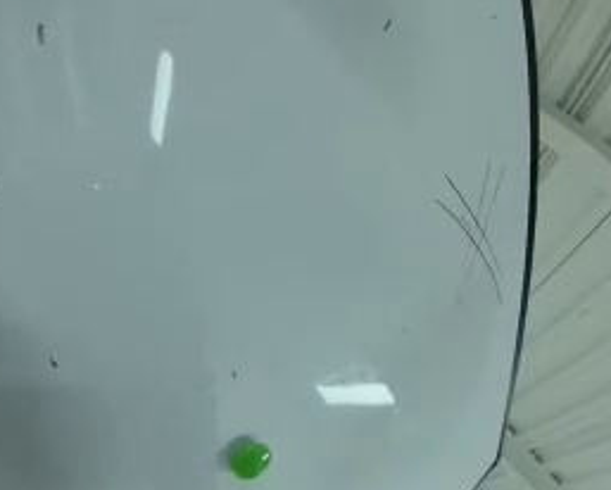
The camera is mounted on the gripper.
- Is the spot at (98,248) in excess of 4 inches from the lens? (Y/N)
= Y
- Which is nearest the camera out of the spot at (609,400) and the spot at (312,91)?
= spot at (312,91)
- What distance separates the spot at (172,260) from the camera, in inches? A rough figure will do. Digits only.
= 7
